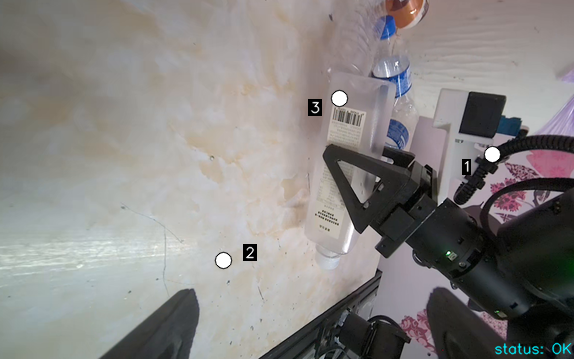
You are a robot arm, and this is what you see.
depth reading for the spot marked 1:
17.5 centimetres
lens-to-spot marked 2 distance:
24.6 centimetres
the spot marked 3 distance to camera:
23.8 centimetres
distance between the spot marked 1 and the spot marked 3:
13.7 centimetres
